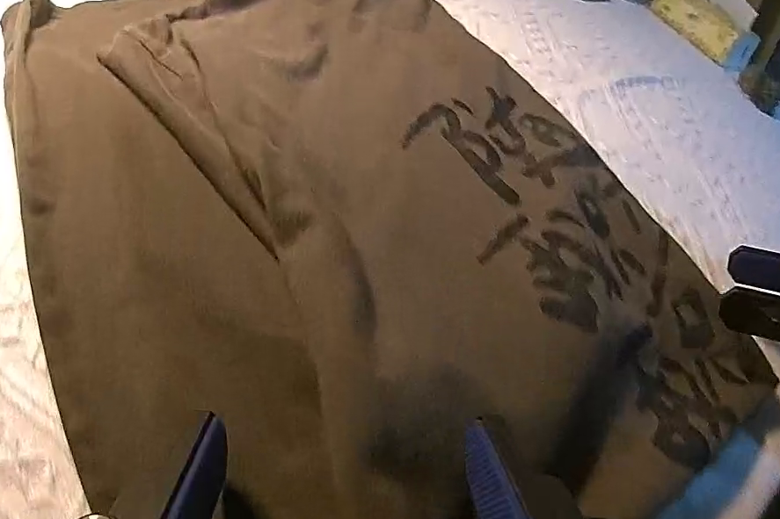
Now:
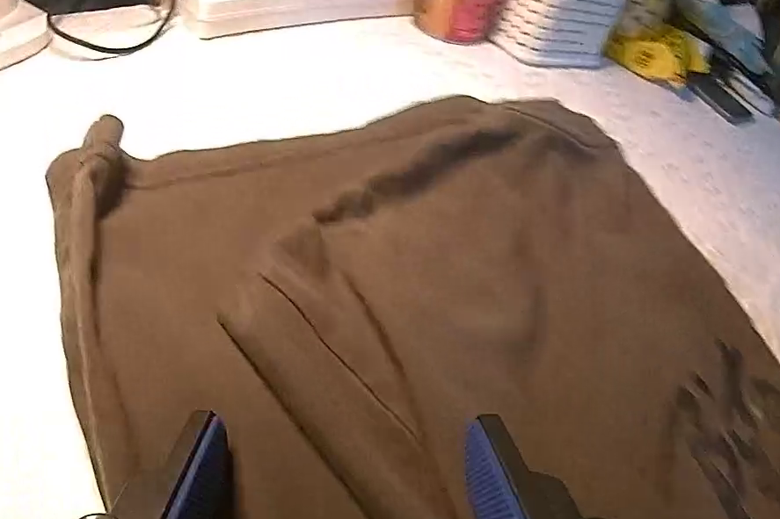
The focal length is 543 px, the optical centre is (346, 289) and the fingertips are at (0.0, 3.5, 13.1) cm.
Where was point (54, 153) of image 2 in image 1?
[6, 9]
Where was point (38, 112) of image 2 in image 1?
out of view
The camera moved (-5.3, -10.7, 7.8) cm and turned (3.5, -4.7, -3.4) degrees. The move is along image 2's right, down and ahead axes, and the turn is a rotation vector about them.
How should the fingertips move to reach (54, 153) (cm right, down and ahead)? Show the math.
In image 1: (6, 9)
Lens distortion: too large to triangulate
Depth by eye: about 20.1 cm
Right of the camera: about -12.3 cm
Down from the camera: about -5.8 cm
From the fingertips = (right, down, depth) - fingertips = (-12.3, -5.8, 20.1) - (0.0, 3.5, 13.1) = (-12.3, -9.3, 7.0) cm
Between the fingers? no
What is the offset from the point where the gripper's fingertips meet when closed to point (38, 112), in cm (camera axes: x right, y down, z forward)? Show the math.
In image 1: out of view, so can't triangulate
Depth by eye: about 21.6 cm
Right of the camera: about -14.5 cm
Down from the camera: about -8.4 cm
From the fingertips = (right, down, depth) - fingertips = (-14.5, -8.4, 21.6) - (0.0, 3.5, 13.1) = (-14.5, -11.9, 8.5) cm
Between the fingers? no
